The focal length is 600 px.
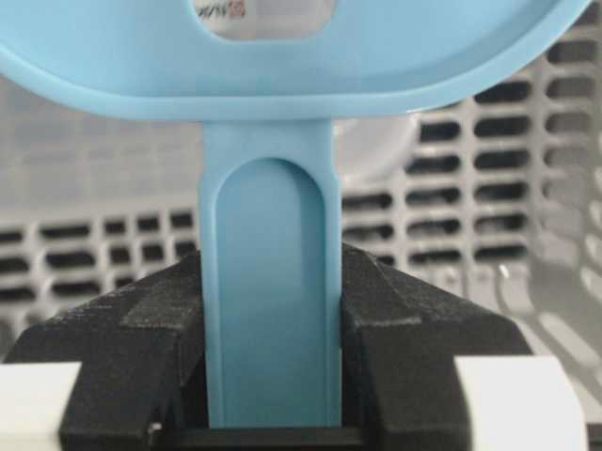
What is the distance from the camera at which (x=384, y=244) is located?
26.9cm

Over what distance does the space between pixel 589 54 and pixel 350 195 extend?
0.363 ft

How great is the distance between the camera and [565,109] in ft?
0.818

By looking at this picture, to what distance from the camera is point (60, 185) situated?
25.8 centimetres

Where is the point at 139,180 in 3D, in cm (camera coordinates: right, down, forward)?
(-6.5, -1.8, 25.8)

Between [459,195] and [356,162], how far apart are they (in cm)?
10.5

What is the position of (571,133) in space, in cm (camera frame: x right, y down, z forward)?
(11.9, -3.7, 25.1)

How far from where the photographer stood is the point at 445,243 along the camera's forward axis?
0.266 m

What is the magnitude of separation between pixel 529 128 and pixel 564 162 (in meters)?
0.022

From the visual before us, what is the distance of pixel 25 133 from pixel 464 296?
0.205 metres

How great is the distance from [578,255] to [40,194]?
23.3 cm

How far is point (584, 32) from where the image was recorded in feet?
0.771

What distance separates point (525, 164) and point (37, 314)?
22.7cm

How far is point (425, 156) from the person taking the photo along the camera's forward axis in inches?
10.20

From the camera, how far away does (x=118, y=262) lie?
0.880 ft

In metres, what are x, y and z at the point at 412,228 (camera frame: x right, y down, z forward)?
(0.054, 0.003, 0.267)

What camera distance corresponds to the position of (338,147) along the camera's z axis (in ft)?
0.563

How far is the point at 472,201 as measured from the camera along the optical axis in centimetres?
26.0
